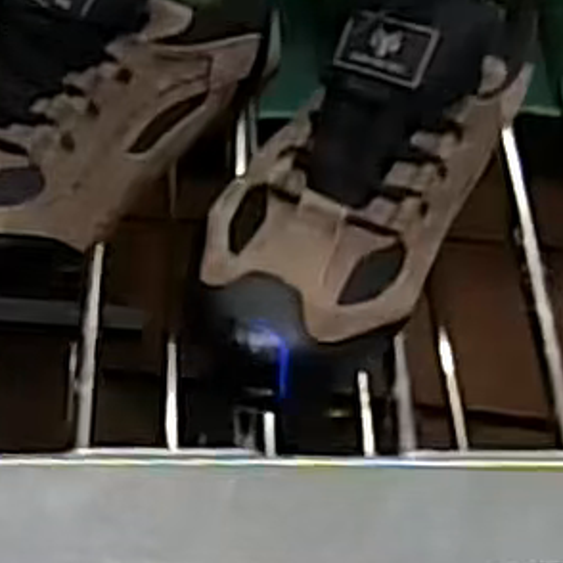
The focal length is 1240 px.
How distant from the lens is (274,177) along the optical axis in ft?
1.80

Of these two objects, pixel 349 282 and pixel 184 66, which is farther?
pixel 184 66

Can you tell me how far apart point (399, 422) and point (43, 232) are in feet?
0.58

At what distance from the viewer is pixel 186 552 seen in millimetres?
475

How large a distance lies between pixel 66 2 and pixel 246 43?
0.366 feet

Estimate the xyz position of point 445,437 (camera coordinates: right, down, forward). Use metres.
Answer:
(0.114, 0.109, 0.897)

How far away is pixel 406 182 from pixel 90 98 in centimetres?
14.5

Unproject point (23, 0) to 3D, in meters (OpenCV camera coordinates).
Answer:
(-0.114, -0.124, 0.533)

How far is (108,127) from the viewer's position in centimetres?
55.6

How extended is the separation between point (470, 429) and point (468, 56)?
1.412 ft

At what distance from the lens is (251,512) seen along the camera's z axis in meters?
0.48

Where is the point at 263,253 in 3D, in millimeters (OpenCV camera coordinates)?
(-8, -12, 527)

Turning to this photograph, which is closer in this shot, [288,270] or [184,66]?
[288,270]

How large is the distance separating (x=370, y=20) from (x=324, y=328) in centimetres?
13.4

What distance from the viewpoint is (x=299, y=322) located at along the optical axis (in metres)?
0.51

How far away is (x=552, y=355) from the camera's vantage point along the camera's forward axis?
1.905 ft

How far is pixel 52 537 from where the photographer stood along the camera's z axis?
1.550 ft

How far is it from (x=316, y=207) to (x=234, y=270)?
0.146 ft

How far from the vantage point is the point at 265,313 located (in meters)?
0.51

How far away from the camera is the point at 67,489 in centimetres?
48.4
